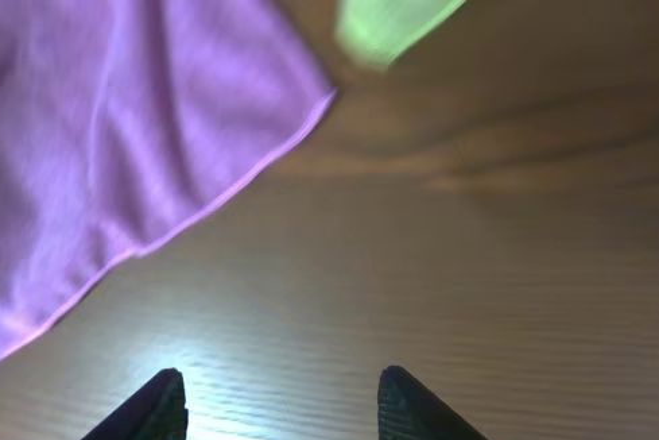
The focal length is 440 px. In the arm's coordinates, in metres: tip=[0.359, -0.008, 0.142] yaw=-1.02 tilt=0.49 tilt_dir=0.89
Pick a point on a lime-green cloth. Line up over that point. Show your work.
Lime-green cloth: at (383, 26)
Where the gripper would land: (324, 313)
Gap right in the picture ≈ 0.031 m
Gap up in the picture ≈ 0.148 m
Picture right, in the arm's axes = (cos(yaw), sin(yaw)) = (cos(-1.02), sin(-1.02)) = (0.523, -0.852)
Picture up, in the arm's axes = (-sin(yaw), cos(yaw)) = (0.852, 0.523)
Move = gap right × picture right + gap up × picture up = 0.031 × (0.523, -0.852) + 0.148 × (0.852, 0.523) = (0.142, 0.051) m
New position = tip + move = (0.359, -0.008) + (0.142, 0.051) = (0.501, 0.043) m
Length of the move = √(0.142² + 0.051²) = 0.151 m
Lined up to begin with (within 0.02 m)? 0.151 ≥ 0.02, so no
